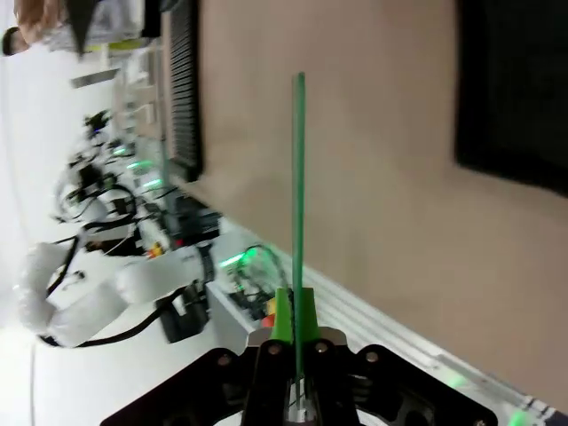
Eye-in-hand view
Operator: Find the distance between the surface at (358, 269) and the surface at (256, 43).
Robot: 14.5 inches
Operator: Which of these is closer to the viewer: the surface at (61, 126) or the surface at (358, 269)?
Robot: The surface at (358, 269)
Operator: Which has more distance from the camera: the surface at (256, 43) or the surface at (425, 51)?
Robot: The surface at (256, 43)
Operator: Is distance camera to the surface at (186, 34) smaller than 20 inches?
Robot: No
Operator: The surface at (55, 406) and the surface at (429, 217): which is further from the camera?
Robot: The surface at (55, 406)
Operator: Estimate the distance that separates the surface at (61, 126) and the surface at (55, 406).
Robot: 141.8 inches
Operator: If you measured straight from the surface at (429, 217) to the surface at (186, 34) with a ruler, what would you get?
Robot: 25.5 inches
